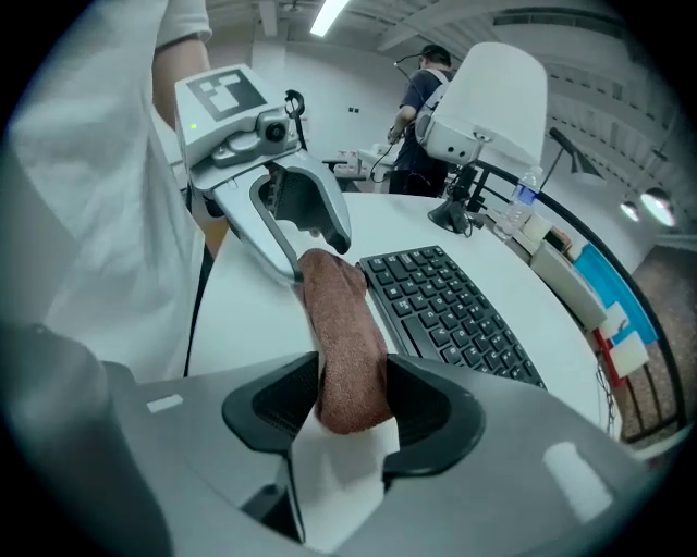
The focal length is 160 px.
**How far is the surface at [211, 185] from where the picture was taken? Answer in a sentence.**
It's about 9.2 cm away.

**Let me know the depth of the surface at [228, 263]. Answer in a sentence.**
That's 19.1 cm.

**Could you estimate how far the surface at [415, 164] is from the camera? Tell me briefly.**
Roughly 81.8 cm.

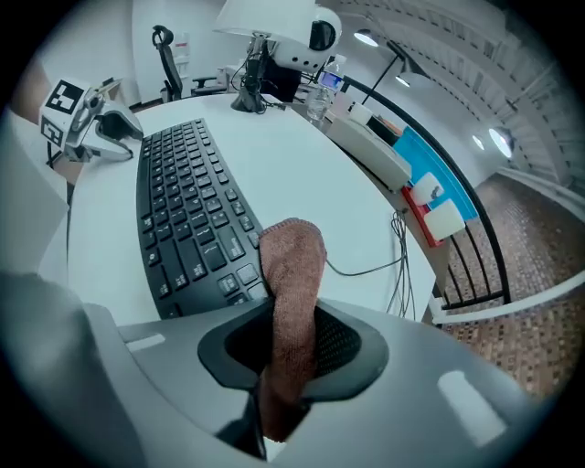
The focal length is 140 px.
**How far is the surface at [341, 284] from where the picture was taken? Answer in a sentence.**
It's about 15.8 cm away.

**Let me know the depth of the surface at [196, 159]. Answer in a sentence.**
That's 15.0 cm.

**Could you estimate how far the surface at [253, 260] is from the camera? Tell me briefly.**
Roughly 12.3 cm.

